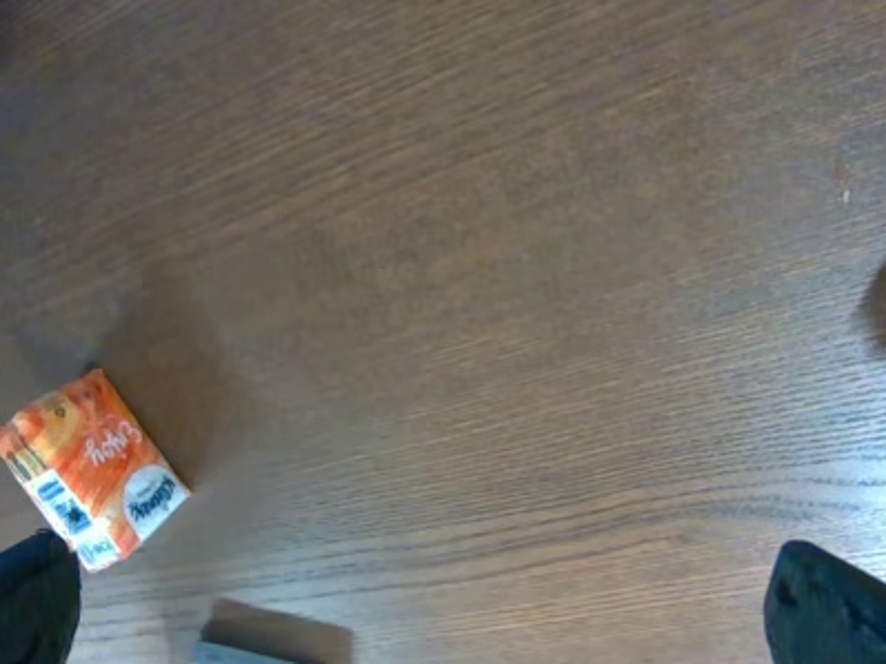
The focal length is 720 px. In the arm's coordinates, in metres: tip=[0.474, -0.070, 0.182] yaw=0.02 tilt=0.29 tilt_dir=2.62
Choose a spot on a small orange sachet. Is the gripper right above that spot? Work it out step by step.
Small orange sachet: at (103, 487)
Where the gripper would land: (548, 272)
Offset right in the image ≈ -0.177 m
Offset up in the image ≈ -0.096 m
Image right, in the arm's axes = (cos(yaw), sin(yaw)) = (cos(0.02), sin(0.02)) = (1.000, 0.020)
Image up, in the arm's axes = (-sin(yaw), cos(yaw)) = (-0.020, 1.000)
Move = offset right · image right + offset up · image up = -0.177 · (1.000, 0.020) + (-0.096) · (-0.020, 1.000) = (-0.175, -0.100) m
New position = tip + move = (0.474, -0.070) + (-0.175, -0.100) = (0.299, -0.170) m
Length of the move = √((-0.175)² + (-0.100)²) = 0.202 m
Lined up (within 0.02 m)? 0.202 ≥ 0.02, so no
